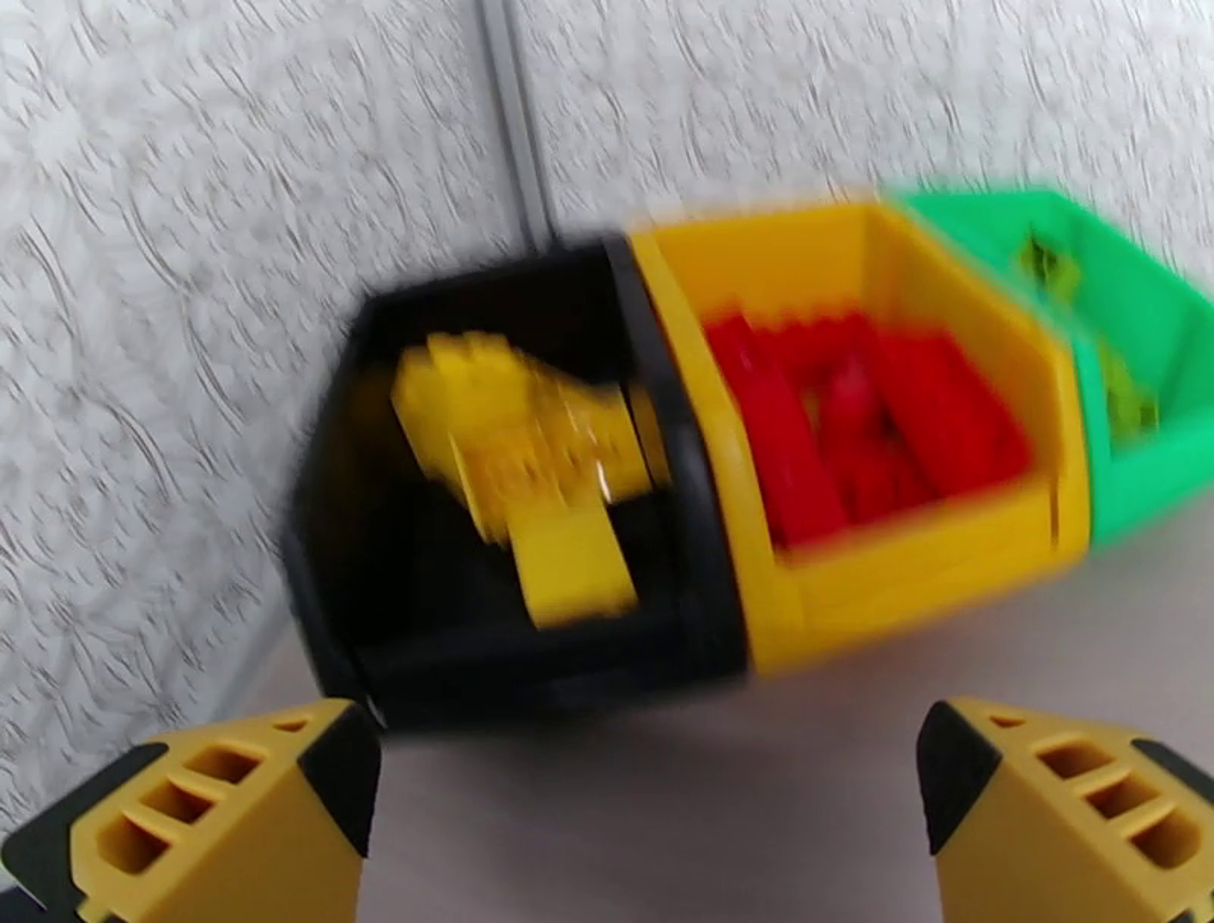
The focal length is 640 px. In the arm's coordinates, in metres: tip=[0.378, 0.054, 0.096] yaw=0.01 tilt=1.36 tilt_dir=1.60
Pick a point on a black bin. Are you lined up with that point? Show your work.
Black bin: pixel (456, 638)
Going straight down, the gripper lands at: (664, 875)
Error right in the picture ≈ -0.051 m
Error up in the picture ≈ 0.056 m
Picture right, in the arm's axes = (cos(yaw), sin(yaw)) = (cos(0.01), sin(0.01)) = (1.000, 0.010)
Picture up, in the arm's axes = (-sin(yaw), cos(yaw)) = (-0.010, 1.000)
Move = error right × picture right + error up × picture up = -0.051 × (1.000, 0.010) + 0.056 × (-0.010, 1.000) = (-0.052, 0.055) m
Goal = tip + move = (0.378, 0.054) + (-0.052, 0.055) = (0.326, 0.109) m
Distance to move = √((-0.052)² + 0.055²) = 0.076 m
Lined up (within 0.02 m)? 0.076 ≥ 0.02, so no
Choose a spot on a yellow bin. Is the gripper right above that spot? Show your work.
Yellow bin: pixel (911, 568)
Going straight down, the gripper lands at: (664, 875)
Error right in the picture ≈ 0.075 m
Error up in the picture ≈ 0.066 m
Picture right, in the arm's axes = (cos(yaw), sin(yaw)) = (cos(0.01), sin(0.01)) = (1.000, 0.010)
Picture up, in the arm's axes = (-sin(yaw), cos(yaw)) = (-0.010, 1.000)
Move = error right × picture right + error up × picture up = 0.075 × (1.000, 0.010) + 0.066 × (-0.010, 1.000) = (0.074, 0.067) m
Goal = tip + move = (0.378, 0.054) + (0.074, 0.067) = (0.452, 0.121) m
Distance to move = √(0.074² + 0.067²) = 0.100 m
Lined up (within 0.02 m)? 0.100 ≥ 0.02, so no
